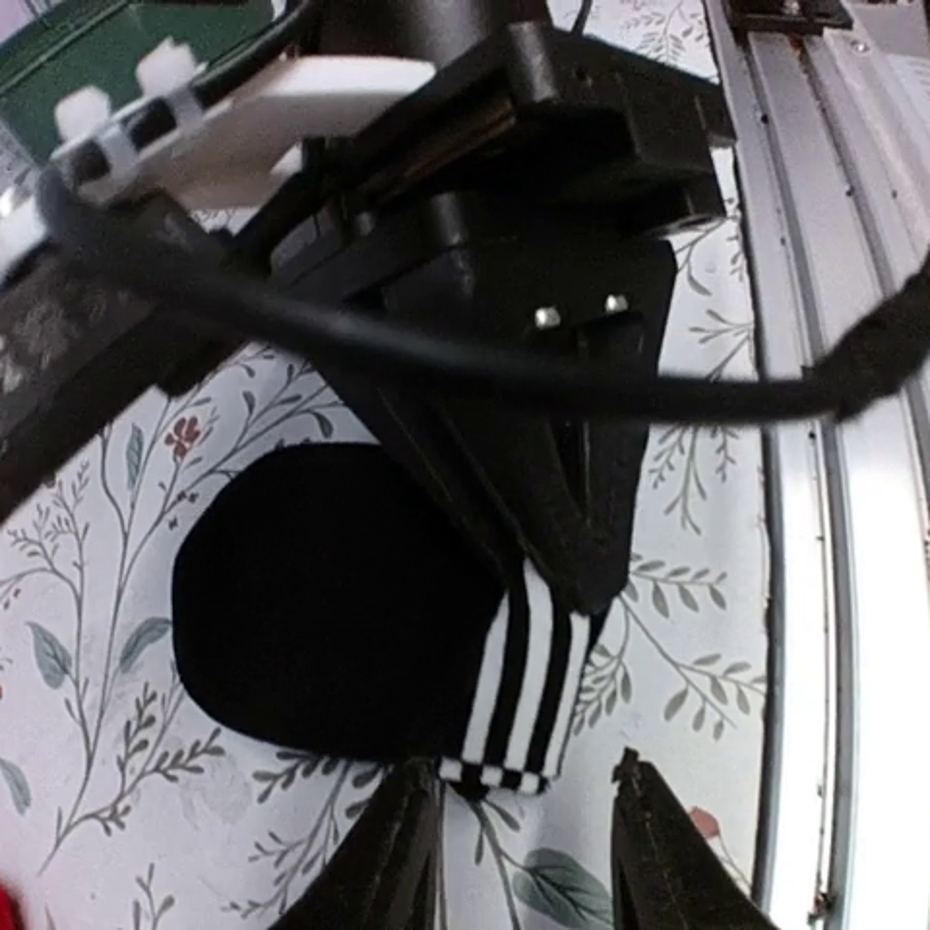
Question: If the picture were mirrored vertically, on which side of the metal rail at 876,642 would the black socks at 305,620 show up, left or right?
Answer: Left.

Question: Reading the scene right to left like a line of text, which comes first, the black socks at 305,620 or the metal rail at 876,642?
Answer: The metal rail.

